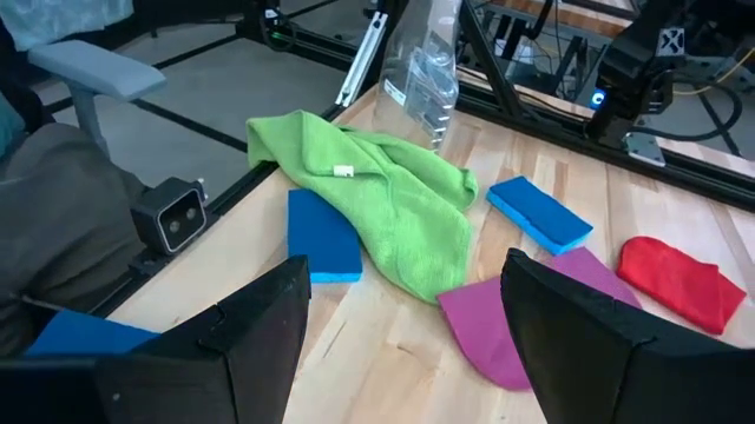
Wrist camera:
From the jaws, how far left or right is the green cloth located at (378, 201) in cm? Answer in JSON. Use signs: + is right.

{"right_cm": -0.9}

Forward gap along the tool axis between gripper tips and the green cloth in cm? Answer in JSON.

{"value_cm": 26.7}

